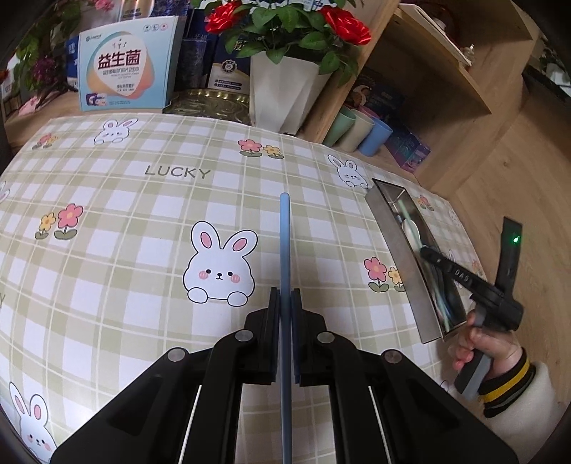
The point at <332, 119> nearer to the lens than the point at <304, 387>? No.
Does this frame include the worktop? Yes.
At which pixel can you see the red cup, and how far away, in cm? I can't spot any red cup.
